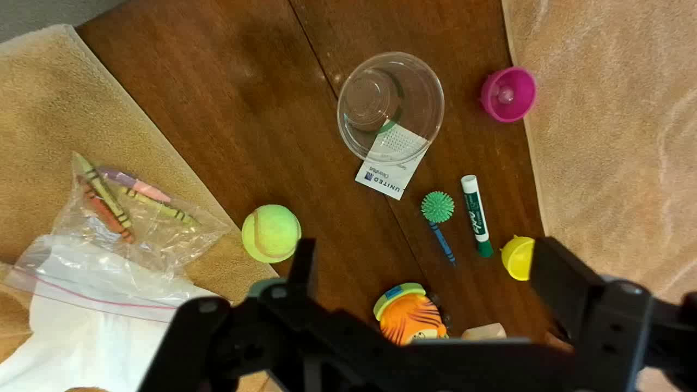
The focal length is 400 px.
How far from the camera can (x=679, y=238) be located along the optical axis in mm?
617

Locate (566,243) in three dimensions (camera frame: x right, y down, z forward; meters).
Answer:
(0.311, 0.065, 0.575)

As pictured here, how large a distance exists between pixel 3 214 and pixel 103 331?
15.6cm

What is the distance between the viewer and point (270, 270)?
488mm

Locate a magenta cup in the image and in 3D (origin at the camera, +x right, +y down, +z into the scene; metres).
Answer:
(520, 102), at (0.195, -0.110, 0.458)

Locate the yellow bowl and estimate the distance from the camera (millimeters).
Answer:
(514,257), 543 millimeters

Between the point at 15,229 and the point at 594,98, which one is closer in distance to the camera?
the point at 15,229

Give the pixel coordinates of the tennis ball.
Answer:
(271, 233)

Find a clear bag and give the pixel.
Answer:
[169, 240]

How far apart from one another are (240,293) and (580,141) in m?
0.470

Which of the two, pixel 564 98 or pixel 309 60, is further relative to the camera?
pixel 564 98

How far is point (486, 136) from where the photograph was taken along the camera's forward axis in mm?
490

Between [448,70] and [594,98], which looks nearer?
[448,70]

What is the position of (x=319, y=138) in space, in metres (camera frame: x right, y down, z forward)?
(-0.035, -0.068, 0.447)

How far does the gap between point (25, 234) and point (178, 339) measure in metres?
0.438

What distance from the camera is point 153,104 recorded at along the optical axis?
39.9cm

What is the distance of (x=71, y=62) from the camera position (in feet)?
1.224

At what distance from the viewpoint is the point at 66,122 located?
1.276 ft

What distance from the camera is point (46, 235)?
0.405 meters

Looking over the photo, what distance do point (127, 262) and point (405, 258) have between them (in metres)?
0.327

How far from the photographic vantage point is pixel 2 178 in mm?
394

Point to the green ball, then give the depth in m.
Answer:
(438,207), 0.478 m
